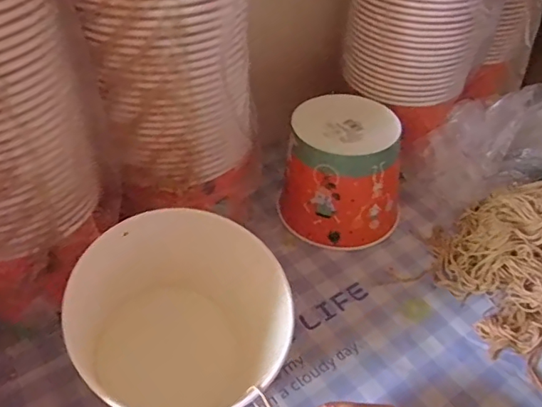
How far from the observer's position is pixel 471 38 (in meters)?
0.60

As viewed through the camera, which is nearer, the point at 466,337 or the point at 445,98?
the point at 466,337

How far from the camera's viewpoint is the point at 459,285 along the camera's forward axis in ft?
1.87

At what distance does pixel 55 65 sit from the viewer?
0.39 meters

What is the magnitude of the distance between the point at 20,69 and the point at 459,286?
1.580 feet

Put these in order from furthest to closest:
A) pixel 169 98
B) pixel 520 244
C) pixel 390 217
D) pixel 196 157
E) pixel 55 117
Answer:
1. pixel 390 217
2. pixel 520 244
3. pixel 196 157
4. pixel 169 98
5. pixel 55 117

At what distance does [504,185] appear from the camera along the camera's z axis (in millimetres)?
654

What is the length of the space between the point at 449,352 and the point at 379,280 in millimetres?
117

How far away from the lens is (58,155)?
413 millimetres

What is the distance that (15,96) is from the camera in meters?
0.37

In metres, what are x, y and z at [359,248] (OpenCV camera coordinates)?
(0.112, 0.056, 0.626)

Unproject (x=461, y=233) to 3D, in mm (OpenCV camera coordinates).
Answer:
(241, 38, 621)

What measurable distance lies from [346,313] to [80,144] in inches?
12.71

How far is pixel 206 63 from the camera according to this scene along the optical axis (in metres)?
0.42

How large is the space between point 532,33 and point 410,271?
1.282 feet

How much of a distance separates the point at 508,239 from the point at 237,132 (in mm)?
337

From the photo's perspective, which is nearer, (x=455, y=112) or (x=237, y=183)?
(x=237, y=183)

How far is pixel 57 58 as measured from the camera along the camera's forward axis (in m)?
0.39

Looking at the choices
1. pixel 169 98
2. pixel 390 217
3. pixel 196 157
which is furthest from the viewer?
pixel 390 217

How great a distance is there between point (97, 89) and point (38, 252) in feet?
0.49

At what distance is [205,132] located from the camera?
0.48m

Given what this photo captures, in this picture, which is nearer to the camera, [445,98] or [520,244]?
[520,244]

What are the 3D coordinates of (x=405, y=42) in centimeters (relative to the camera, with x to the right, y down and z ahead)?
(16.6, -19.8, 60.2)
